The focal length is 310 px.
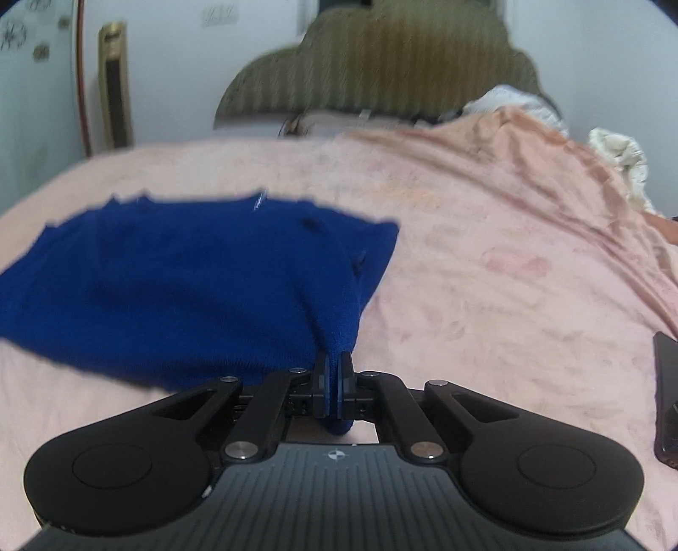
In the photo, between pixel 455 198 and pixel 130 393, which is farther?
pixel 455 198

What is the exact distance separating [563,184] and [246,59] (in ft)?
4.53

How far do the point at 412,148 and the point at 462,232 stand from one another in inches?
12.42

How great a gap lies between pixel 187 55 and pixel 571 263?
63.71 inches

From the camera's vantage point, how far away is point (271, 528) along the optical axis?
3.7 cm

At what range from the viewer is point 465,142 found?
0.62 metres

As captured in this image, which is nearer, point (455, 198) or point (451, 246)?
point (451, 246)

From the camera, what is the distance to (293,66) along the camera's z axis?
118.8 cm

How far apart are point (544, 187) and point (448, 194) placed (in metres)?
0.19

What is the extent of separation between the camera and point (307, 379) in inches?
4.08

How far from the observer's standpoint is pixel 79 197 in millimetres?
428

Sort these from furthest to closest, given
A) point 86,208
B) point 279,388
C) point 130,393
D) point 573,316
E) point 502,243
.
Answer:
point 86,208, point 502,243, point 573,316, point 130,393, point 279,388

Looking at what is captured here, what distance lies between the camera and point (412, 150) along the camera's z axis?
1.853 feet

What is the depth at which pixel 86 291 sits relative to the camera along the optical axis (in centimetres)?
18.6

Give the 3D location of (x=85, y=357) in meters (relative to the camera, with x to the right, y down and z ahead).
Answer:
(-0.166, 0.049, 0.159)

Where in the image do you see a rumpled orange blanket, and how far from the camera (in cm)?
[551,169], 51.3 cm

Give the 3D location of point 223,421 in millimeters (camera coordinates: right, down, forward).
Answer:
(-29, 36, 74)

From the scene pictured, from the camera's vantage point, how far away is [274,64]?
1.17 metres
